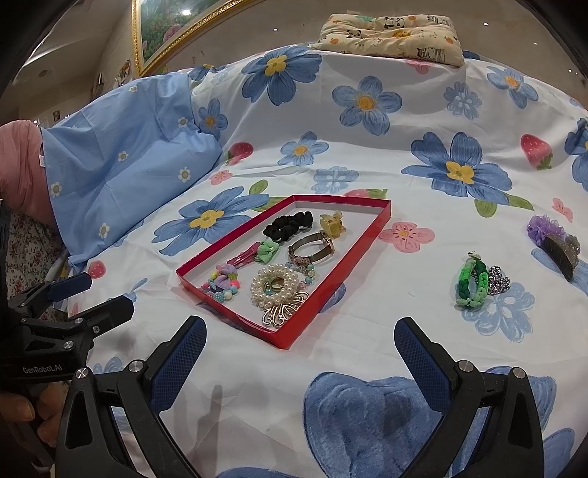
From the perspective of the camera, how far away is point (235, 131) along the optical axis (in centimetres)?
68.1

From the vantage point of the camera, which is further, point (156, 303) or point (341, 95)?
point (341, 95)

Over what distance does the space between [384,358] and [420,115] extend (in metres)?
0.574

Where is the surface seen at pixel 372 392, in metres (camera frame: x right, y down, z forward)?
(0.045, 0.086, 0.114)

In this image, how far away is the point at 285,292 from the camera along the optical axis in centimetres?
23.1

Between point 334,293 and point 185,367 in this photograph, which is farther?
point 334,293

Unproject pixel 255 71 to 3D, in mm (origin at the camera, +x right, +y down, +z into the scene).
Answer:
(-135, -567, 535)

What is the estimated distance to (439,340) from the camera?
15.8 cm

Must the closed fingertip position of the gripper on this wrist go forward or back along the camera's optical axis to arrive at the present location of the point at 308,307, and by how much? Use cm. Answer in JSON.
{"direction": "forward", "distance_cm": 7.0}

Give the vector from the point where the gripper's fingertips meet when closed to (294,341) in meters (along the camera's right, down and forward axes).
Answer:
(-0.005, 0.043, 0.061)

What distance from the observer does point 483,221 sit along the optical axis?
27.6cm

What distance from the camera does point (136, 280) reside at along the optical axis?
317 mm

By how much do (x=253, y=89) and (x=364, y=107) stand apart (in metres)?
0.353

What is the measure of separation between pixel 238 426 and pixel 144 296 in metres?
0.196

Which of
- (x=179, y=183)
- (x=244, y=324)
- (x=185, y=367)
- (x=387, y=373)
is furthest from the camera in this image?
(x=179, y=183)

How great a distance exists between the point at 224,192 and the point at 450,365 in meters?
0.607

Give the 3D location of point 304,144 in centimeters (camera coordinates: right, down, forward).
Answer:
(1.5, -30.7, 59.3)

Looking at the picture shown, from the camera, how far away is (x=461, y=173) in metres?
0.406

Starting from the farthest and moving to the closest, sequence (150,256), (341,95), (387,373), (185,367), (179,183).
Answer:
(179,183) → (341,95) → (150,256) → (387,373) → (185,367)

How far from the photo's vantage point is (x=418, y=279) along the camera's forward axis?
22.6 cm

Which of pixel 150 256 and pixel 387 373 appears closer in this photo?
pixel 387 373

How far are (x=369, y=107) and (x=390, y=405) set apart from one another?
611 millimetres

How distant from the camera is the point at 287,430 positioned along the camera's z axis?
110 millimetres

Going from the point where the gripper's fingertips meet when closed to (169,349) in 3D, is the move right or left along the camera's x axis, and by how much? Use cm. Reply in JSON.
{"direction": "left", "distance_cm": 5.3}

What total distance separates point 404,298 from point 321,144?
1.650ft

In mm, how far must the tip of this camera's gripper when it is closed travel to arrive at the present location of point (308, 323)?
80

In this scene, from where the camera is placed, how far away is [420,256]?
0.836 ft
